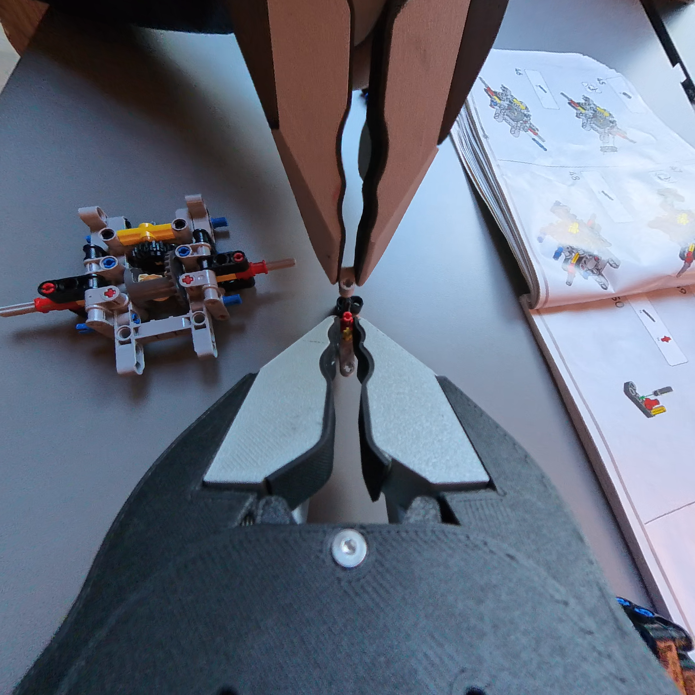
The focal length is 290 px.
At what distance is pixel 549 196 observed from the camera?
0.213 m

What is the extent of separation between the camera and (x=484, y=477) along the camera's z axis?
2.57 inches

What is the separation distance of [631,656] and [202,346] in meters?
0.149

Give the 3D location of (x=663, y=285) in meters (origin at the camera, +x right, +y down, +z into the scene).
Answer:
(0.215, -0.042, 0.198)

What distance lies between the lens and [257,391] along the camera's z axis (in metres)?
0.089

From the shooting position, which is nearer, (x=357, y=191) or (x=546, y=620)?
(x=546, y=620)

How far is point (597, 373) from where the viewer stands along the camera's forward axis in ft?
0.591

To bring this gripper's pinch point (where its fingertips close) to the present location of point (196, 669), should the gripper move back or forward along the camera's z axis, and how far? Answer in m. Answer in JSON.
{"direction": "back", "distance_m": 0.115}

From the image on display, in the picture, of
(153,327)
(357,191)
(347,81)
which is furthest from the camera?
(357,191)

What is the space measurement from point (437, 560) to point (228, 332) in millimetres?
142

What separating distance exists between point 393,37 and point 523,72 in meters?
0.281

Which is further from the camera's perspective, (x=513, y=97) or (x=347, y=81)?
(x=513, y=97)

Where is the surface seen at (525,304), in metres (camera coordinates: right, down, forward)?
(0.116, -0.028, 0.190)

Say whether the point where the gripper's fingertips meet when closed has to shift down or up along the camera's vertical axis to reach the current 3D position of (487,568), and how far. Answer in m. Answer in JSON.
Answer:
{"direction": "down", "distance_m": 0.050}

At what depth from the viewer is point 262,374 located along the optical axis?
9.6cm

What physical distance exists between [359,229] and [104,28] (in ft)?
0.869

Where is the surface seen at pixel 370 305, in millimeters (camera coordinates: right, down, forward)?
(14, -25, 176)

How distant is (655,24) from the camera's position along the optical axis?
1.194ft

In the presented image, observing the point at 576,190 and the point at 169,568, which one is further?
the point at 576,190

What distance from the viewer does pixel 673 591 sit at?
0.482ft

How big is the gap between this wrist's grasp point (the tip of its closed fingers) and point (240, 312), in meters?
0.060

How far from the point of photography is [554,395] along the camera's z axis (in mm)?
176

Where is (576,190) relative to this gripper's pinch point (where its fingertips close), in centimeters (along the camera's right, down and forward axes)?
(17.2, -10.4, 6.6)

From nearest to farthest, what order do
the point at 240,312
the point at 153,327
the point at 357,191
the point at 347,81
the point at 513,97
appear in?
the point at 347,81
the point at 153,327
the point at 240,312
the point at 357,191
the point at 513,97

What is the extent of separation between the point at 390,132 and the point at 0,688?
9.61 inches

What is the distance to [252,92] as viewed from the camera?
8.45 inches

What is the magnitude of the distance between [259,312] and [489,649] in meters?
0.154
